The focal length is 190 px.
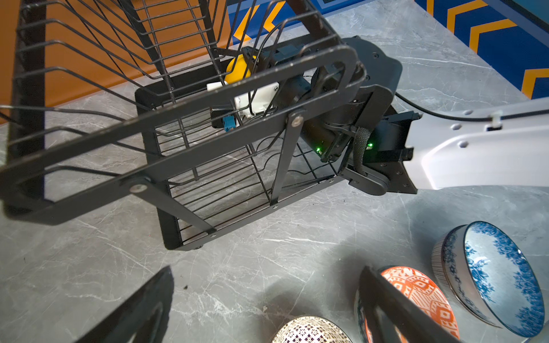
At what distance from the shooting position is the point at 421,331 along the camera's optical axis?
0.062m

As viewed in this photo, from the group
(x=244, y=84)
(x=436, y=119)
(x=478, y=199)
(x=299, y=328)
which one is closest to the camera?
(x=244, y=84)

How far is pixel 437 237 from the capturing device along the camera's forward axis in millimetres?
326

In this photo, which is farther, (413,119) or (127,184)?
(413,119)

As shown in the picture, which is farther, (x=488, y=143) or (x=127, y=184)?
(x=488, y=143)

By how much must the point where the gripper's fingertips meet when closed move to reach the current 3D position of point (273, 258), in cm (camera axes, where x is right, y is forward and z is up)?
(1.0, 21.7, -8.6)

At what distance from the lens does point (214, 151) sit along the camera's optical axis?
0.365 ft

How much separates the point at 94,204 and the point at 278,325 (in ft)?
0.940

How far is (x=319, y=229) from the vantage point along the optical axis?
328 millimetres

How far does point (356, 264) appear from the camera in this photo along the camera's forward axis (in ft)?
1.016

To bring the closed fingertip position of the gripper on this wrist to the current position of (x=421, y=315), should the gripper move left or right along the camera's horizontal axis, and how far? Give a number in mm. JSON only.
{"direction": "right", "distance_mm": 53}

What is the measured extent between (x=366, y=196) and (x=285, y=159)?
0.258 meters

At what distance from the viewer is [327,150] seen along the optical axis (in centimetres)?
23.7

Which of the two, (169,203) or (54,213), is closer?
(54,213)

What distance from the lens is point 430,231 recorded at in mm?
329

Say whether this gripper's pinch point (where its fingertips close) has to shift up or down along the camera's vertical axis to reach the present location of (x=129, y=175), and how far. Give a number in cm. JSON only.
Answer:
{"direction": "up", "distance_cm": 4.8}

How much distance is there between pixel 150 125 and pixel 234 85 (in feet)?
0.125

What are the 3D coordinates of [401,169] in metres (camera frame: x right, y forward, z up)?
(0.138, 0.198, -0.002)

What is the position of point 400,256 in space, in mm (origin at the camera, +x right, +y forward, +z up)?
(218, 314, -136)

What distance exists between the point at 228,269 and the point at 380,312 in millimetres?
265

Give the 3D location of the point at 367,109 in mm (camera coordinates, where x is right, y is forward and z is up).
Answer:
(92, 177, 51)

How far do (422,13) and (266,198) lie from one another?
67.0 cm

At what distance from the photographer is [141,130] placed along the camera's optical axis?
78 millimetres

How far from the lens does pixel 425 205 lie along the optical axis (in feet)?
1.132

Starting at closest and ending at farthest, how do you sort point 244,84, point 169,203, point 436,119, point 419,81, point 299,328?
point 244,84 < point 169,203 < point 436,119 < point 299,328 < point 419,81

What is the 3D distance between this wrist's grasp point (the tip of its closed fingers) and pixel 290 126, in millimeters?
82

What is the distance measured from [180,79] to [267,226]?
0.994ft
